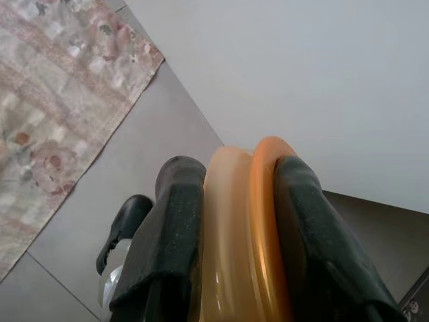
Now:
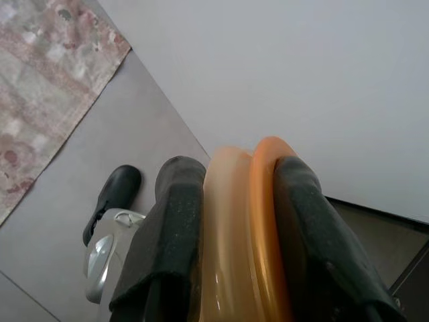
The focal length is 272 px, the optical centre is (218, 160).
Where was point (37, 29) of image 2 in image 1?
[81, 43]
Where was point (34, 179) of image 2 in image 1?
[75, 182]
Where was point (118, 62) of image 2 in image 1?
[153, 72]
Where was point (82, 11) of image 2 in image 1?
[121, 26]
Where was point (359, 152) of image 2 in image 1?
[400, 156]
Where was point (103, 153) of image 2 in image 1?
[138, 158]
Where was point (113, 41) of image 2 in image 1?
[148, 52]
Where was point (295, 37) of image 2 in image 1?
[345, 55]
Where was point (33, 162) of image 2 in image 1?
[74, 166]
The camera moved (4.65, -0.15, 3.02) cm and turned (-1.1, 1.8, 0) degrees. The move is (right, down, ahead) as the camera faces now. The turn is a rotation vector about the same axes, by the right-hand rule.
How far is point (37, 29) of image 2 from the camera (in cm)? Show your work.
In image 1: (81, 43)
Lens distortion: small
With the camera's turn undone = (81, 43) rotated by (1.1, -1.8, 0) degrees = (69, 35)
Parallax in x = 69 - 37 = 32 px
Pixels from centre = 69 - 218 = -149 px
Depth = (focal length * move right - pixels from centre * move ahead) / parallax = (272 * 4.65 - (-149) * 3.02) / 32 = (1264.8 - (-449.98)) / 32 = 1714.78 / 32 = 53.6 cm
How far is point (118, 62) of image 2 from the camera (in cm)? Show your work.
In image 1: (153, 72)
Lens distortion: small
With the camera's turn undone = (153, 72) rotated by (1.1, -1.8, 0) degrees = (143, 65)
Parallax in x = 143 - 118 = 25 px
Pixels from centre = 143 - 218 = -75 px
Depth = (focal length * move right - pixels from centre * move ahead) / parallax = (272 * 4.65 - (-75) * 3.02) / 25 = (1264.8 - (-226.5)) / 25 = 1491.3 / 25 = 59.7 cm
